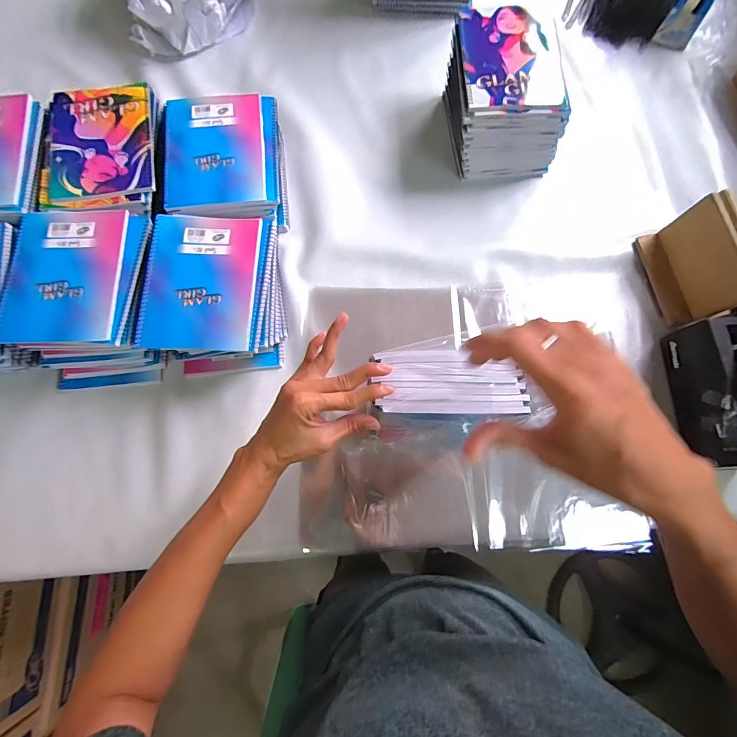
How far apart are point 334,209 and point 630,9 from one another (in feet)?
2.309

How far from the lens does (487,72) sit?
1.893 feet

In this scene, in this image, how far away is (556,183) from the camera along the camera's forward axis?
67.3 centimetres

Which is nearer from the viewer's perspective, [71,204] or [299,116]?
[71,204]

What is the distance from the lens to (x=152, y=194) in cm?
56.5

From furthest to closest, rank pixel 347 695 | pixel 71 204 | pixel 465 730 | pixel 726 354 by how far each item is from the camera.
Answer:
pixel 71 204, pixel 726 354, pixel 347 695, pixel 465 730

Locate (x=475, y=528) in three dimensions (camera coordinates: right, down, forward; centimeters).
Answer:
(15.1, 22.8, 52.9)

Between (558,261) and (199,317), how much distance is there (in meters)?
0.576

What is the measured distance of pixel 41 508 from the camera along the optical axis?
0.533m

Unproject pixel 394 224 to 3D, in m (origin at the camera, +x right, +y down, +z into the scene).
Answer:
(0.045, -0.252, 0.649)

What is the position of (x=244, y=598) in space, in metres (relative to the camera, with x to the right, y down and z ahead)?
(-0.411, 0.764, 1.236)

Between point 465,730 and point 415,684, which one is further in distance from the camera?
point 415,684

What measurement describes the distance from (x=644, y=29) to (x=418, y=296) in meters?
0.728

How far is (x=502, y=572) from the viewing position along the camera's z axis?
137.4 centimetres

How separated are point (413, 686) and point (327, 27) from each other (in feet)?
3.421

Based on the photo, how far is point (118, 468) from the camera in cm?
54.6

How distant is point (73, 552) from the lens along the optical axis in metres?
0.512

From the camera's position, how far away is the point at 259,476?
34.2 centimetres

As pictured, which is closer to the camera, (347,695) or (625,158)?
(347,695)

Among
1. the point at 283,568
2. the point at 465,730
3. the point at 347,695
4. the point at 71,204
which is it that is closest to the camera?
the point at 465,730

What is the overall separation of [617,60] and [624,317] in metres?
0.568

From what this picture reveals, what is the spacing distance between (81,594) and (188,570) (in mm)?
899

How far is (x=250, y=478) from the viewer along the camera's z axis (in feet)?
1.118
